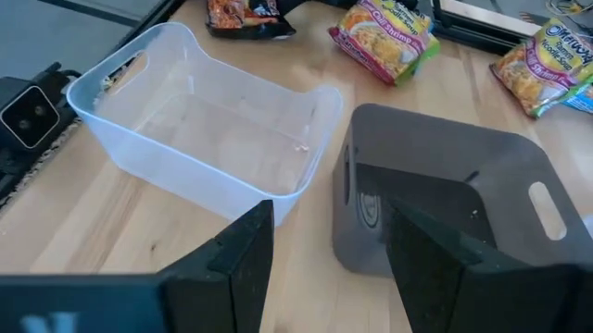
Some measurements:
what is distance of the point at (504, 297) to the camera
A rough figure will do.
about 2 inches
From where this photo was taken, how far away is the point at (242, 43)? A rough figure will do.
about 17 inches
How far is the point at (423, 168) from where the picture was taken? A rough figure will do.
about 13 inches
Give the range difference of the point at (524, 97) relative to the point at (346, 141). A rough figure will do.
about 7 inches
